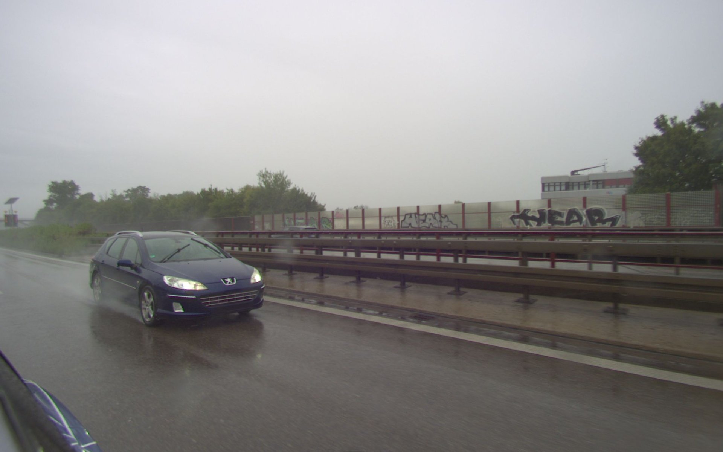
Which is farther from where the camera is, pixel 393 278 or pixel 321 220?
pixel 321 220

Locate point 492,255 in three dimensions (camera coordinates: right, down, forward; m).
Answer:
(2.84, 0.63, 7.82)

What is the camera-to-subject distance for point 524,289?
7200 mm

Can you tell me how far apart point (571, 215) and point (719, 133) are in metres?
8.32

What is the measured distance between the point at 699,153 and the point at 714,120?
2080mm

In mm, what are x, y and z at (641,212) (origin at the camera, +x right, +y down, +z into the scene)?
(16225, -670, 21378)

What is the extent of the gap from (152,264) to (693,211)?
83.6 feet

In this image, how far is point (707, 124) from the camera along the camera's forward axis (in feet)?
71.6

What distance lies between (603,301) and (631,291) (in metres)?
0.96

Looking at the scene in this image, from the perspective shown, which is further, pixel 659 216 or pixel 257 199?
pixel 257 199

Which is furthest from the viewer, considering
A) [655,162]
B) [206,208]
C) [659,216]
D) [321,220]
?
[206,208]

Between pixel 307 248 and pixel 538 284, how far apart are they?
7.07 m

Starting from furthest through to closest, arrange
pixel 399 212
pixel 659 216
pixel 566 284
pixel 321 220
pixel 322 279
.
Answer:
pixel 321 220 > pixel 399 212 > pixel 659 216 > pixel 322 279 > pixel 566 284

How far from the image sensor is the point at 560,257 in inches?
264

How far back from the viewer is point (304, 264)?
391 inches

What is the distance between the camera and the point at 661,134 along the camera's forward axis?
75.1 ft

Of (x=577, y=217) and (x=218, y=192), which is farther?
(x=218, y=192)

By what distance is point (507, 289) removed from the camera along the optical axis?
746 cm

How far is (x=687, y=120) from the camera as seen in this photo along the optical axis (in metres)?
23.4

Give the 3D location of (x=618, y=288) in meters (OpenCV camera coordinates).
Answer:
(3.80, 0.89, 5.43)

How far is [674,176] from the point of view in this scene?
75.8 ft

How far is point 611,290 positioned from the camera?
5.48 meters

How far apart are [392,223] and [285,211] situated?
20738mm
